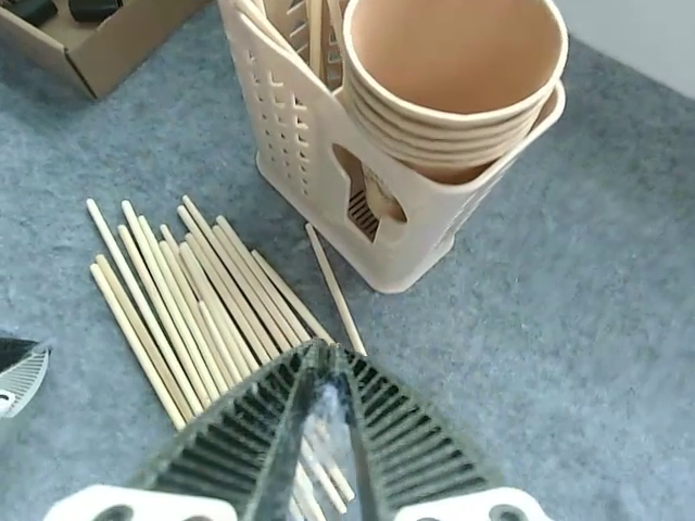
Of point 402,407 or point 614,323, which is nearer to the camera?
point 402,407

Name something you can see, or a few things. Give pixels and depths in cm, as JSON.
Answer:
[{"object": "basket", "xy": [424, 244], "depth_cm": 23.9}]

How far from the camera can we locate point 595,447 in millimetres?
300

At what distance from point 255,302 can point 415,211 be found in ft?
0.484

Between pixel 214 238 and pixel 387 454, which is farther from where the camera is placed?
pixel 214 238

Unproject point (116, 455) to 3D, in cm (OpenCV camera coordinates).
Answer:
(-13.8, 11.0, 27.9)

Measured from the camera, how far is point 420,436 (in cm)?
9.2

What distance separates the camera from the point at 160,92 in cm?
35.6

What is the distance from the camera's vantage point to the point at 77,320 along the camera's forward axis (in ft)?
0.985

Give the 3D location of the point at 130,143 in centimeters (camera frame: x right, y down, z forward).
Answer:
(-15.9, -8.2, 34.1)

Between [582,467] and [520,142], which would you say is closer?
[520,142]

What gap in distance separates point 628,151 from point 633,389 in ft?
0.585

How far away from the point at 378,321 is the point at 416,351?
3.0 centimetres

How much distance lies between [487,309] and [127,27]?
305 mm

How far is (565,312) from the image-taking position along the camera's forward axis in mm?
327

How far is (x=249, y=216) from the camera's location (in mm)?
331

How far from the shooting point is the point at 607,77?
1.300ft

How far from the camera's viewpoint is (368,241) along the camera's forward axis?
27.6 cm
